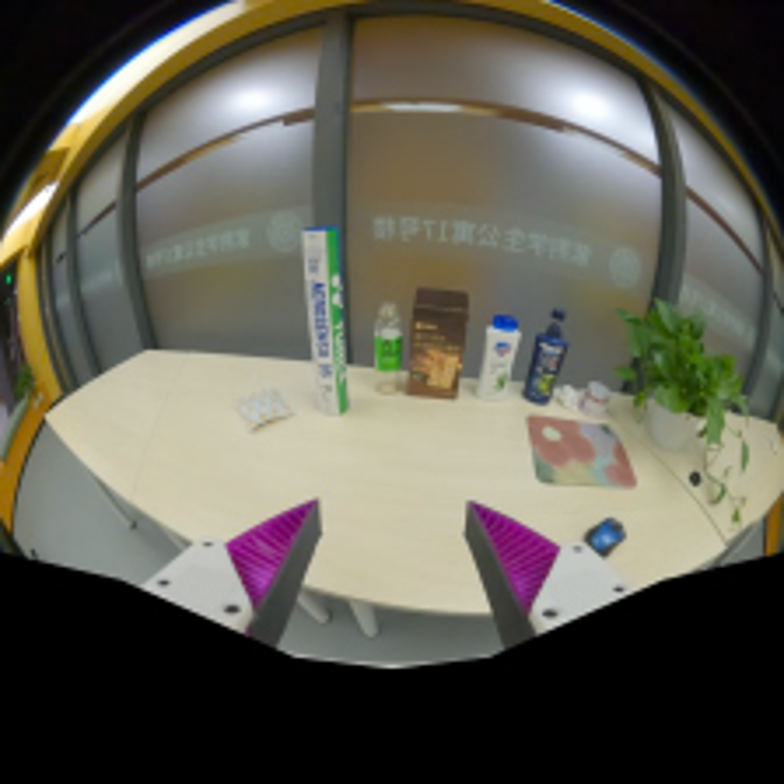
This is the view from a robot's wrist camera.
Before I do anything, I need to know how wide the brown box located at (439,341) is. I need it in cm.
11 cm

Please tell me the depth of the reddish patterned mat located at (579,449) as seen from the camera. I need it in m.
0.56 m

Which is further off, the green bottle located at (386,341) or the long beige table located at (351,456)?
the green bottle

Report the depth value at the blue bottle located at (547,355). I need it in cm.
63 cm

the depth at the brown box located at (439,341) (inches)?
25 in

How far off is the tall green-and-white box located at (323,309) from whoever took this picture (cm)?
53 cm

